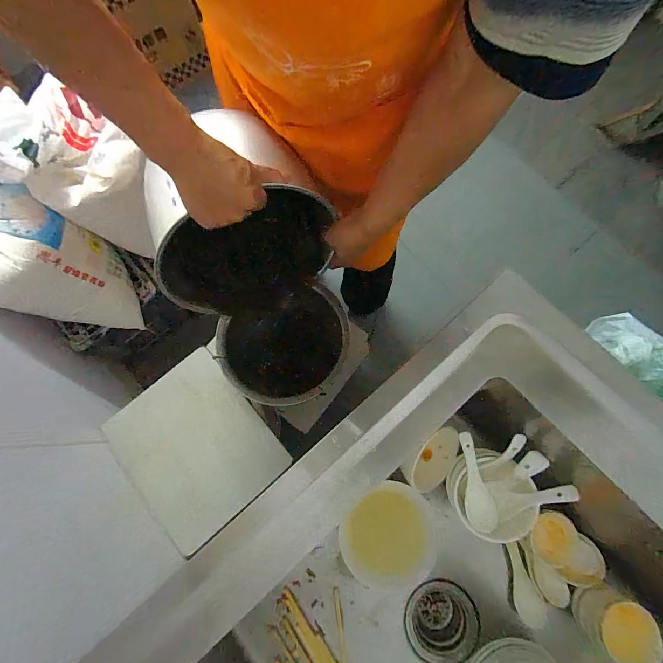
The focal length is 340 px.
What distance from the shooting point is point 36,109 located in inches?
28.36

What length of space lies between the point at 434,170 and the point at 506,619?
652mm

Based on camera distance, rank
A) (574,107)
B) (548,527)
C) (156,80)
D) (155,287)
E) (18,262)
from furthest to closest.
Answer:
(574,107) > (155,287) > (18,262) > (548,527) > (156,80)

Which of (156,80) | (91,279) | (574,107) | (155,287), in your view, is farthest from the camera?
(574,107)

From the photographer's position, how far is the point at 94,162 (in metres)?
0.672

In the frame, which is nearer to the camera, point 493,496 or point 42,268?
point 493,496

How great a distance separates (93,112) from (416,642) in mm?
1109

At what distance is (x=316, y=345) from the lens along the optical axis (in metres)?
0.751

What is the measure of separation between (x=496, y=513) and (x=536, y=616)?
0.608 feet

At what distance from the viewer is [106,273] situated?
33.52 inches

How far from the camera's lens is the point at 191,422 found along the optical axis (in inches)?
31.22

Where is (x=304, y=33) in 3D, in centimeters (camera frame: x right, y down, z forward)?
(-1.9, -21.6, 25.0)

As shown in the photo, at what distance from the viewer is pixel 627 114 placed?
110.2cm

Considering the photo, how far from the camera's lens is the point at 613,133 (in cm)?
113.9

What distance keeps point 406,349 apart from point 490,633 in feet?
2.411

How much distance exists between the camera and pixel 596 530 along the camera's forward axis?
49.8 centimetres

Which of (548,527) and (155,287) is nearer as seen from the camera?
(548,527)

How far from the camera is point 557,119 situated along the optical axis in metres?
1.257

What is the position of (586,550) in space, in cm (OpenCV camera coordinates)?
(37.2, 31.9, 50.3)

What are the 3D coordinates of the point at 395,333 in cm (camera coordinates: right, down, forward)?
(21.5, 0.8, 115.4)

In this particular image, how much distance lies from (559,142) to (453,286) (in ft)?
2.280

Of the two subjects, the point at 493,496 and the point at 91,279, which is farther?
the point at 91,279

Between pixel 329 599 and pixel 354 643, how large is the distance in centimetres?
6.6
